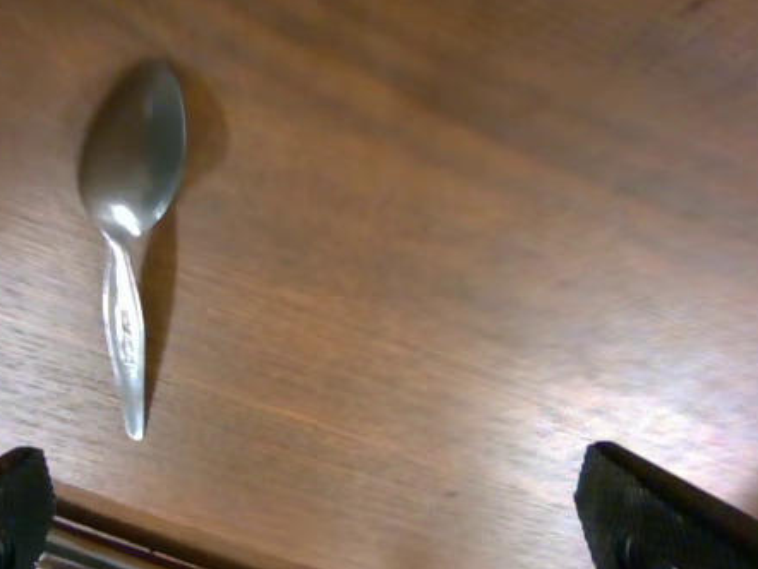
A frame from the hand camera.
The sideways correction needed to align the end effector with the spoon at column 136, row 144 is 1.7 in left.
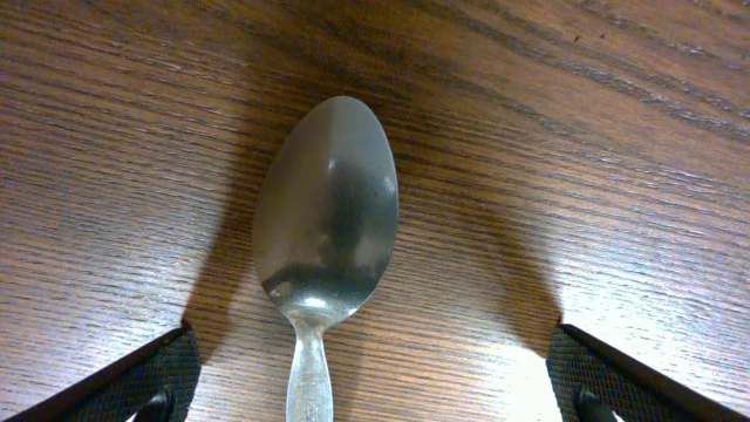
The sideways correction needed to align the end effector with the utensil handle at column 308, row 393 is 0.6 in left.
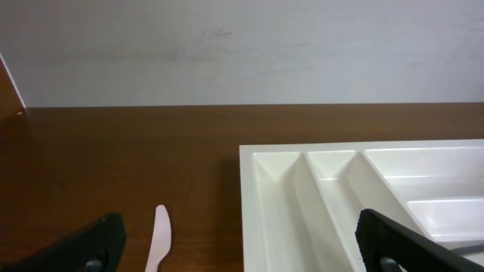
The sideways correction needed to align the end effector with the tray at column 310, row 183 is 3.4 in right.
